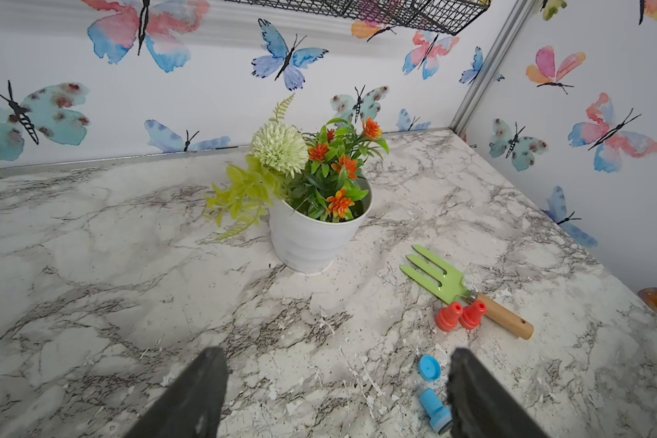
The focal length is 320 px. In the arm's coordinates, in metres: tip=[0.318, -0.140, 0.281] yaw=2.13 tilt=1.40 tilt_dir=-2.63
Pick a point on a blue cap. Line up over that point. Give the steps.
Blue cap: at (429, 368)
Where the gripper would land: below the image
Gap right in the image ≈ 0.194 m
Gap up in the image ≈ 0.132 m
Image right, in the arm's axes = (cos(yaw), sin(yaw)) = (cos(2.13), sin(2.13)) = (-0.531, 0.848)
Image up, in the arm's axes = (-sin(yaw), cos(yaw)) = (-0.848, -0.531)
Move = gap right × image right + gap up × image up = 0.194 × (-0.531, 0.848) + 0.132 × (-0.848, -0.531) = (-0.215, 0.094) m
Goal = tip + move = (0.318, -0.140) + (-0.215, 0.094) = (0.103, -0.046) m
Distance to move = √((-0.215)² + 0.094²) = 0.235 m
Already lined up (within 0.02 m)? 0.235 ≥ 0.02, so no
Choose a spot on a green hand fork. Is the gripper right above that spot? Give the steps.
Green hand fork: at (441, 278)
Where the gripper would land: below the image
Gap right in the image ≈ 0.243 m
Gap up in the image ≈ 0.257 m
Image right, in the arm's axes = (cos(yaw), sin(yaw)) = (cos(2.13), sin(2.13)) = (-0.531, 0.848)
Image up, in the arm's axes = (-sin(yaw), cos(yaw)) = (-0.848, -0.531)
Move = gap right × image right + gap up × image up = 0.243 × (-0.531, 0.848) + 0.257 × (-0.848, -0.531) = (-0.347, 0.070) m
Goal = tip + move = (0.318, -0.140) + (-0.347, 0.070) = (-0.029, -0.070) m
Distance to move = √((-0.347)² + 0.070²) = 0.354 m
Lined up (within 0.02 m)? 0.354 ≥ 0.02, so no
